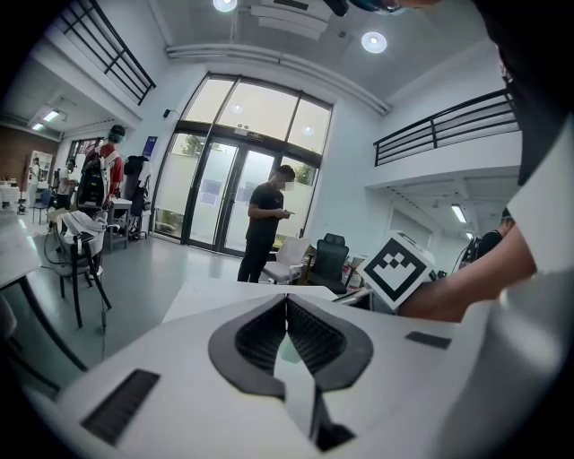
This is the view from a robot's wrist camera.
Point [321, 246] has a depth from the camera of 81.3 inches.
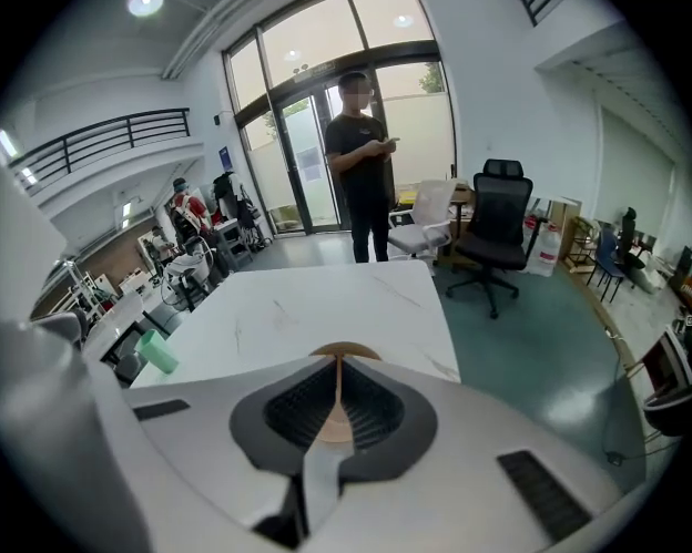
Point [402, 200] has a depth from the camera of 81.4 inches.
